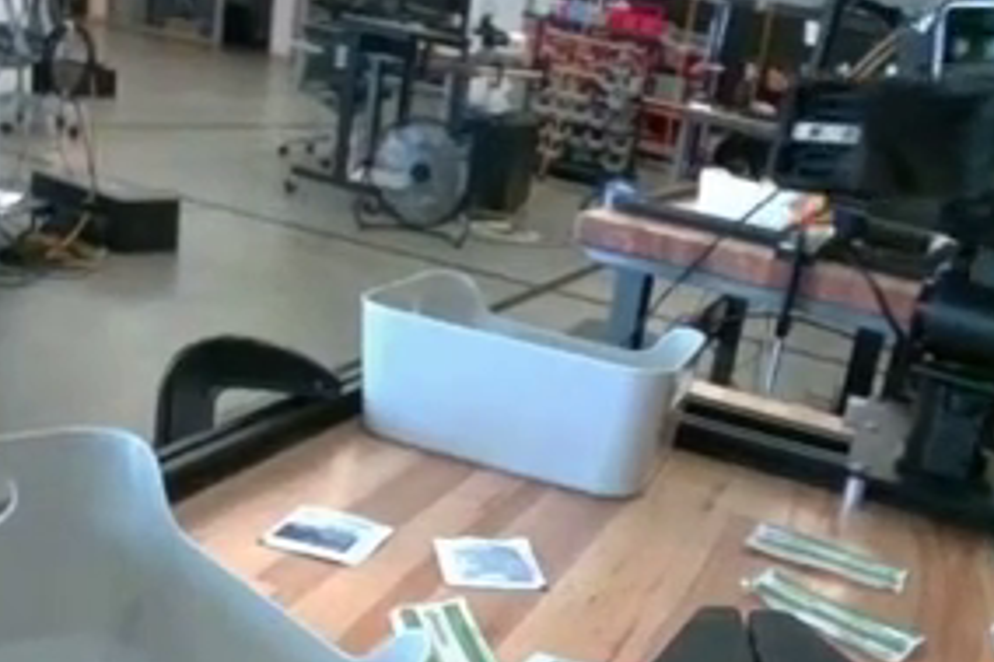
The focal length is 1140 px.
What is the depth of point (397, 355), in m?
0.67
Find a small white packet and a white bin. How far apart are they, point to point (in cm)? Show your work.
Small white packet: pixel (316, 534), depth ≈ 54.9 cm
White bin: pixel (495, 394), depth ≈ 66.6 cm
Difference across the image ≈ 10.4 cm
Depth difference = 66.6 − 54.9 = 11.7 cm
Straight-line distance = √(difference across the image² + depth difference²) = √(10.4² + 11.7²) = 15.7 cm
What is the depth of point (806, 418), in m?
0.85
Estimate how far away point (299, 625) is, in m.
0.38
